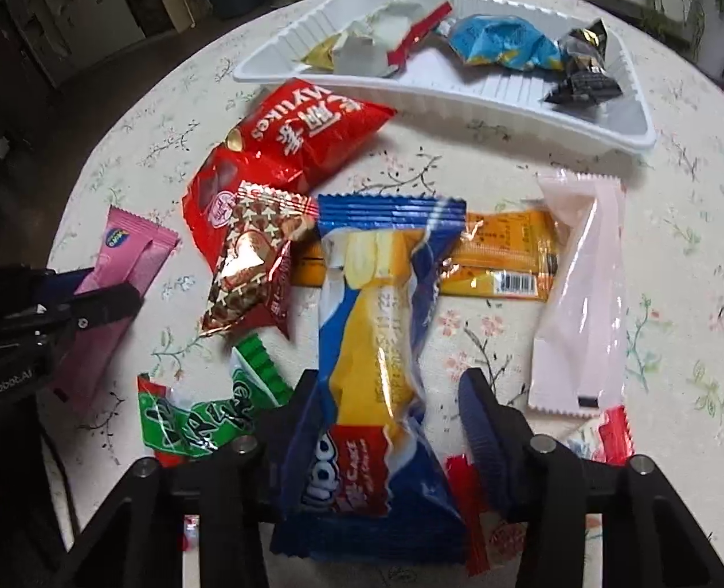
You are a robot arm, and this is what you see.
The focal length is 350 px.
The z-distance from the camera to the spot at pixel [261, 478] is 0.07 m.
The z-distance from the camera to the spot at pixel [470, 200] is 0.16 m.
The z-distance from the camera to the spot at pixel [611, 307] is 0.11 m.
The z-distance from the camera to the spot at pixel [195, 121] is 0.24 m.
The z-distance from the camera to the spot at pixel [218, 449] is 0.07 m.
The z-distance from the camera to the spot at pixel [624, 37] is 0.23 m.
